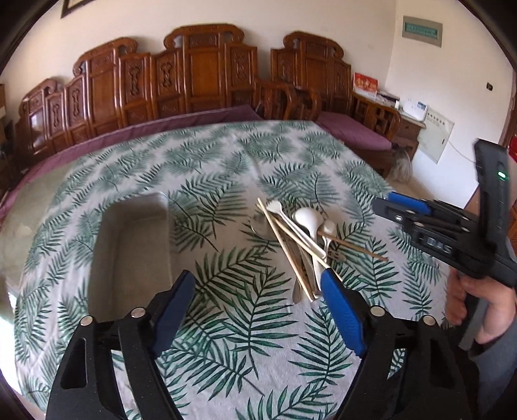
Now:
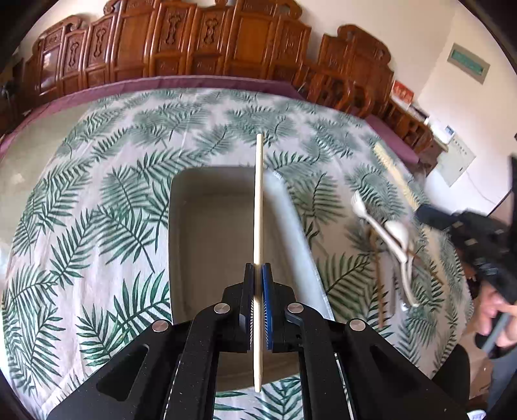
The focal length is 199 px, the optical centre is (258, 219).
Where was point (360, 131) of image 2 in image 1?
[302, 133]
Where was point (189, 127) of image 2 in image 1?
[135, 172]
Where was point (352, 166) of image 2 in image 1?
[271, 169]
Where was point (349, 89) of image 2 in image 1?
[290, 96]
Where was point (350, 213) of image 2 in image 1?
[252, 211]
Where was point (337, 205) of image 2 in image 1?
[240, 207]
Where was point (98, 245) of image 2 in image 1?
[73, 259]
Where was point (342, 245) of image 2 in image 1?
[236, 239]
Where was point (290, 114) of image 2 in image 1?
[222, 138]
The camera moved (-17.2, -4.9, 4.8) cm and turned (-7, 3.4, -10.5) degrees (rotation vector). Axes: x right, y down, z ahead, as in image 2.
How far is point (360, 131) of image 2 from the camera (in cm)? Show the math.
Same point in image 1: (302, 133)
Lens distortion: too large to triangulate
Depth by eye ≈ 55.6 cm
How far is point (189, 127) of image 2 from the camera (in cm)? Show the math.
Same point in image 1: (135, 172)
Lens distortion: too large to triangulate
Depth by eye ≈ 33.7 cm
